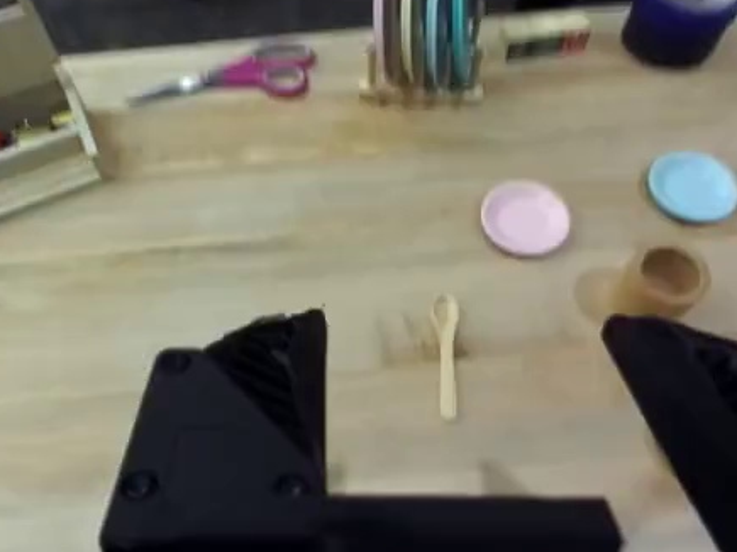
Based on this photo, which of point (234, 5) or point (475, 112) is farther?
point (234, 5)

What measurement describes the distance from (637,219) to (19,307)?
0.565 m

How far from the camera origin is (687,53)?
25.82 inches

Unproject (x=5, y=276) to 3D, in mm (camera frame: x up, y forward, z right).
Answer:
(-1, 544, -332)

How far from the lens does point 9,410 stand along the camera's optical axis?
48.6 centimetres

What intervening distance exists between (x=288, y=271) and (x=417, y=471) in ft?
0.671

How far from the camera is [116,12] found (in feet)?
6.501

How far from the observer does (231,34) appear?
1.937 meters

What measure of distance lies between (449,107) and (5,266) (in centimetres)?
46.1

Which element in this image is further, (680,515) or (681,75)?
(681,75)

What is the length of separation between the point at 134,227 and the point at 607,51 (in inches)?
20.91

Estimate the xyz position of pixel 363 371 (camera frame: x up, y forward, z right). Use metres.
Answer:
(-0.079, 0.509, -0.005)

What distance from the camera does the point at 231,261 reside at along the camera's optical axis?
0.556m

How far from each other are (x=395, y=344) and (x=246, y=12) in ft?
5.822

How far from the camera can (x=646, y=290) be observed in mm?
486

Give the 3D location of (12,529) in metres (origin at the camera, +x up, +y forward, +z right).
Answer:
(-0.191, 0.445, -0.268)

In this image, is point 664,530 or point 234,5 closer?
point 664,530

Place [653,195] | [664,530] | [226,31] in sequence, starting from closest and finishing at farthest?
[664,530]
[653,195]
[226,31]

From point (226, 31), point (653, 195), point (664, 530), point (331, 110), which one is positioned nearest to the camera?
point (664, 530)

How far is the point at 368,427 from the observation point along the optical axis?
0.488 meters

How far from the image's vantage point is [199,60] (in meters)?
0.677

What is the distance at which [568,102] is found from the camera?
2.146 feet

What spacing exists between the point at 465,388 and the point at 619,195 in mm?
247
